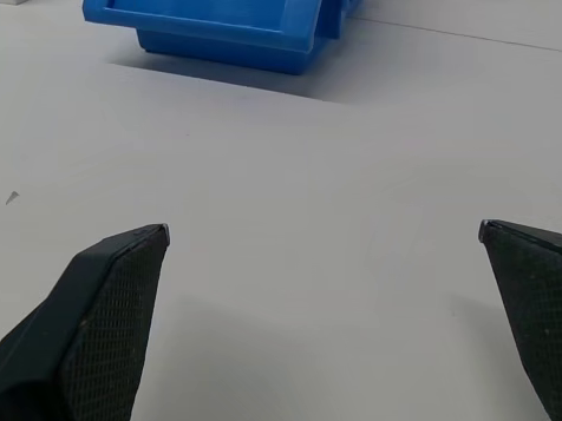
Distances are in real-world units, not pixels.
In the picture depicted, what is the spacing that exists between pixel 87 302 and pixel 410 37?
0.840 feet

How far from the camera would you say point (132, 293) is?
0.080 metres

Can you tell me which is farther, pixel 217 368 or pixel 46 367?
pixel 217 368

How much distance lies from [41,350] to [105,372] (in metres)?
0.011

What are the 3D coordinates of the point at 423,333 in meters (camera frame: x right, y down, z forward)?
(0.037, 0.031, 0.120)

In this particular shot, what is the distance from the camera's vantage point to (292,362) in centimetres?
11.5

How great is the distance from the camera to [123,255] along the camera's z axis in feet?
0.259

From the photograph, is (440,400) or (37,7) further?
(37,7)

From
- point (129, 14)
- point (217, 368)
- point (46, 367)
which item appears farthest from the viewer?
point (129, 14)

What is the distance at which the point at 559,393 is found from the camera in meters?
0.074

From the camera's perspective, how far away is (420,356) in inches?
4.59

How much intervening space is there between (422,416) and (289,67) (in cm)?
17.5

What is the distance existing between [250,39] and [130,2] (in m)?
0.066

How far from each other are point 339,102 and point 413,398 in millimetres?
145

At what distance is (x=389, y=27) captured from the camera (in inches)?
11.04

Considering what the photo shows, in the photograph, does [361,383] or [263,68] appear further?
[263,68]

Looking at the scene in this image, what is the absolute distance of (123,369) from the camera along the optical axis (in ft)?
0.244

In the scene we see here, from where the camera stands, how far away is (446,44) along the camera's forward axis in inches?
10.36

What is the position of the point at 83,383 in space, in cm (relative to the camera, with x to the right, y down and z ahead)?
(-2.6, 2.3, 6.2)

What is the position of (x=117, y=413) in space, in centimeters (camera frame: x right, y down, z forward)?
(-2.5, 3.1, 7.2)

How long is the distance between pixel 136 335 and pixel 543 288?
7.0cm

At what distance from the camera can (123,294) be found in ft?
0.249

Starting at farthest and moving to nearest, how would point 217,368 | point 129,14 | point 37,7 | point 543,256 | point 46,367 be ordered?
point 37,7, point 129,14, point 217,368, point 543,256, point 46,367
